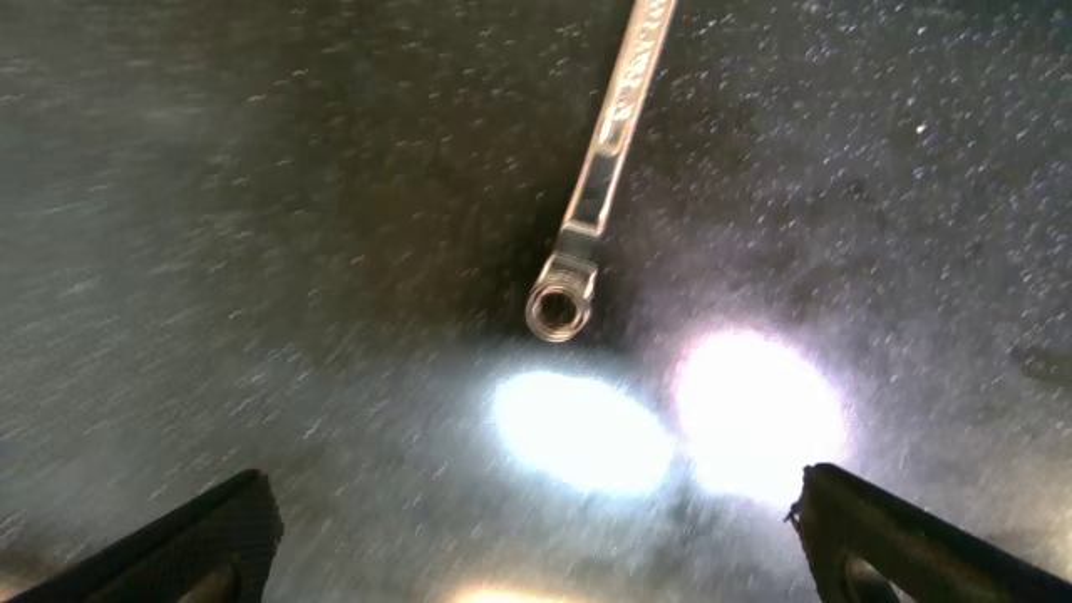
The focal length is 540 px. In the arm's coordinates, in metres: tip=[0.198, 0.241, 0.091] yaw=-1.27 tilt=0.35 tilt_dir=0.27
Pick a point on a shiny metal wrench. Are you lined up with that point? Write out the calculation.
Shiny metal wrench: pixel (560, 298)
Spot straight below the gripper: (539, 378)
Offset right in the image ≈ 0.006 m
Offset up in the image ≈ 0.027 m
Image right, in the arm's axes = (cos(yaw), sin(yaw)) = (cos(-1.27), sin(-1.27)) = (0.296, -0.955)
Image up, in the arm's axes = (-sin(yaw), cos(yaw)) = (0.955, 0.296)
Move = offset right × image right + offset up × image up = 0.006 × (0.296, -0.955) + 0.027 × (0.955, 0.296) = (0.028, 0.002) m
New position = tip + move = (0.198, 0.241) + (0.028, 0.002) = (0.226, 0.243) m
Distance to move = √(0.028² + 0.002²) = 0.028 m
Lined up (within 0.02 m)? 0.028 ≥ 0.02, so no
